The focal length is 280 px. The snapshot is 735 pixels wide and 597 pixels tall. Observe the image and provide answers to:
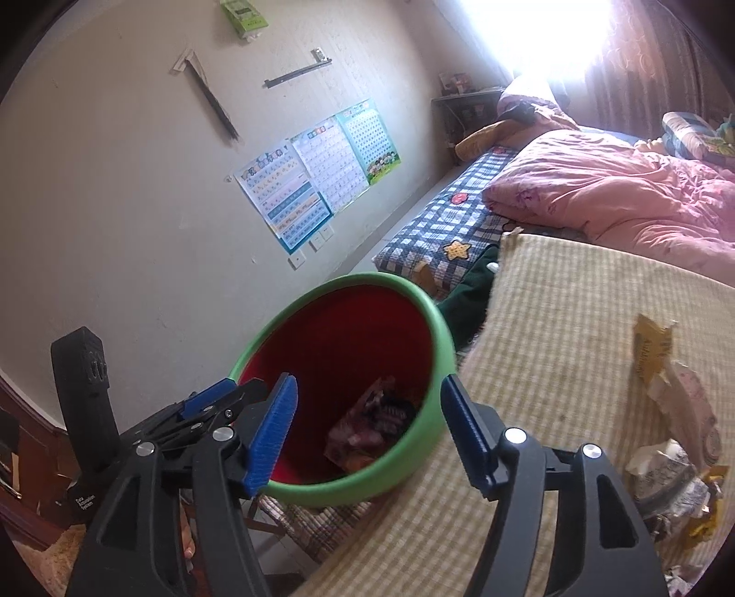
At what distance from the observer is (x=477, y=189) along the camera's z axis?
43.03 inches

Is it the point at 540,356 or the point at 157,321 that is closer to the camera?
the point at 540,356

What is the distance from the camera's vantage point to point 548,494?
14.3cm

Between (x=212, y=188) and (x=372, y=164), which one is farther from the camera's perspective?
(x=372, y=164)

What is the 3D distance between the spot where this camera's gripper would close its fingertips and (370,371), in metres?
0.262

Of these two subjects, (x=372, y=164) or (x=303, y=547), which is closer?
(x=303, y=547)

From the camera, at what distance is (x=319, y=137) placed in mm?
1495

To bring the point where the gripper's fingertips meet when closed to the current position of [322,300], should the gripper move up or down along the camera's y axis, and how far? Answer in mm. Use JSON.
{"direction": "up", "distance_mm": 48}

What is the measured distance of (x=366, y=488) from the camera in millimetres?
170

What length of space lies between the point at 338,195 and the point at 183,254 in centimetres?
102.4

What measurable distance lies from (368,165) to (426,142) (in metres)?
0.768

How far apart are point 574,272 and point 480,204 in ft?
2.841

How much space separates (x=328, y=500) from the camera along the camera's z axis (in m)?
0.169

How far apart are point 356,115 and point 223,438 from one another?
2.074 metres

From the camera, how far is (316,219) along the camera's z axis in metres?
1.662

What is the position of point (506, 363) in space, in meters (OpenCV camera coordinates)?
(0.126, 0.049, 0.232)

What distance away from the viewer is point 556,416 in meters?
0.180

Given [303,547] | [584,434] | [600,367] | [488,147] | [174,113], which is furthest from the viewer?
[488,147]

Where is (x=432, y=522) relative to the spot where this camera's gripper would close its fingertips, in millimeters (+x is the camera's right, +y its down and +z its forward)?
(48, 125, 37)

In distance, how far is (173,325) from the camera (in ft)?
3.977

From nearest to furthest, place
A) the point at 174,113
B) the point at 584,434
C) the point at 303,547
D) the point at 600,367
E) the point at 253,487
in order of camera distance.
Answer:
the point at 253,487, the point at 584,434, the point at 600,367, the point at 303,547, the point at 174,113

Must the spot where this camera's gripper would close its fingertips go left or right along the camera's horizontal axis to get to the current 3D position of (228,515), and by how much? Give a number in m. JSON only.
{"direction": "left", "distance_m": 0.032}

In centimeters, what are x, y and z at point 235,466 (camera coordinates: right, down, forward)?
(-3.7, 4.4, 6.4)

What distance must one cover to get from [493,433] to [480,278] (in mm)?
745

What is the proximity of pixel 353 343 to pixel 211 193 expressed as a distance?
4.225 feet

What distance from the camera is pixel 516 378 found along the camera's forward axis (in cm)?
21.9

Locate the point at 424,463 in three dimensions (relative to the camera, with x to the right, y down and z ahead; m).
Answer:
(0.046, 0.126, 0.204)
